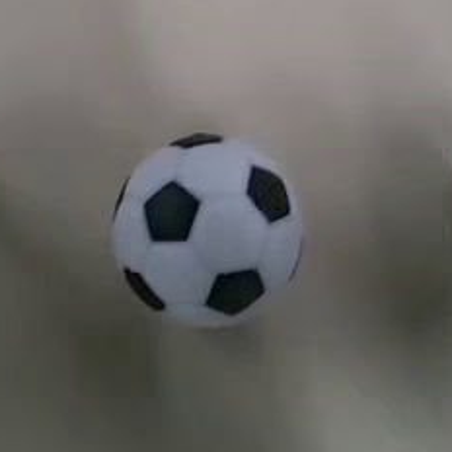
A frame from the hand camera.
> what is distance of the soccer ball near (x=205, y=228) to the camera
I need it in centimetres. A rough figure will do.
Around 8 centimetres.
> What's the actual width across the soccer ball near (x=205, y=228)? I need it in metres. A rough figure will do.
roughly 0.02 metres
